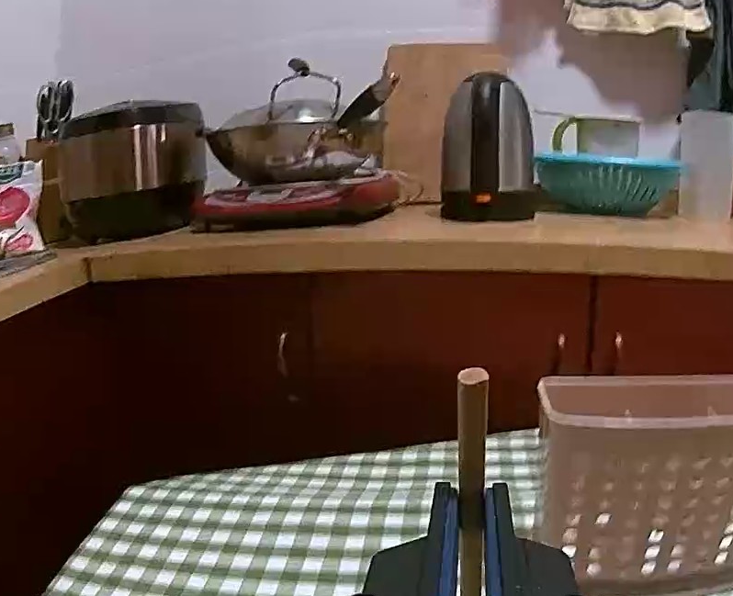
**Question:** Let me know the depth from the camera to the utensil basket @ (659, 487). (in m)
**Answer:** Approx. 0.290 m.

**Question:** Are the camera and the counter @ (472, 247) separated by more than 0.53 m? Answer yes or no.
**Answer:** Yes.

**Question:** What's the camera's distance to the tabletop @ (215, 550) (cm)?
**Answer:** Approx. 41.9 cm.

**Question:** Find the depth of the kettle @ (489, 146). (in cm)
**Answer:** Approx. 78.9 cm.

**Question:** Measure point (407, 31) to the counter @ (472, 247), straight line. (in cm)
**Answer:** Approx. 73.1 cm.

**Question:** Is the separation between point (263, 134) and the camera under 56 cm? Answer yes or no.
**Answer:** No.

